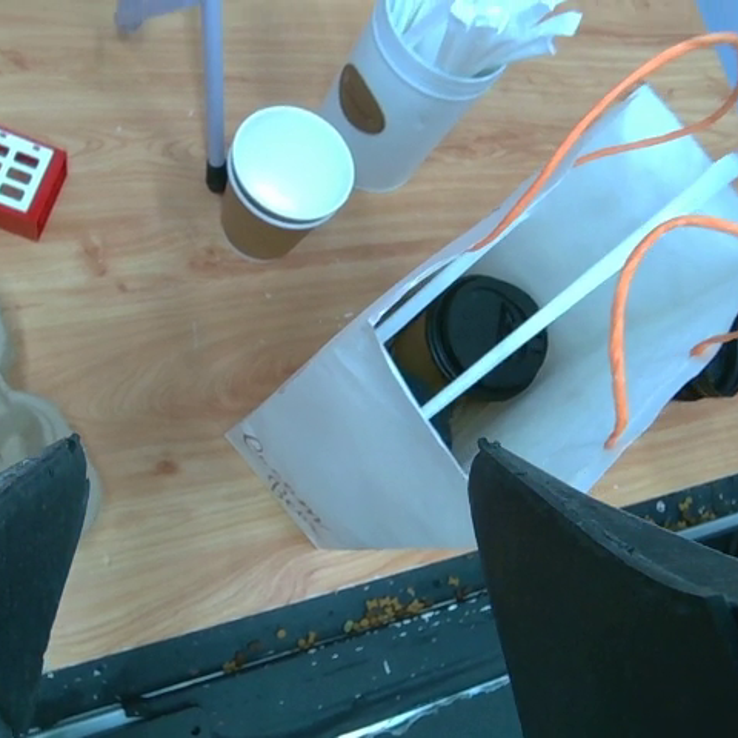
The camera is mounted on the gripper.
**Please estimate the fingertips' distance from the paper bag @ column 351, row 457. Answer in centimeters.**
Approximately 20.0 cm.

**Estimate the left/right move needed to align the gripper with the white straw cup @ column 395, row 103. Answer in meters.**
My estimate is 0.083 m to the right.

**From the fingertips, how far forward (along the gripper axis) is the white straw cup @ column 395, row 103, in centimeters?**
38.9 cm in the pointing direction.

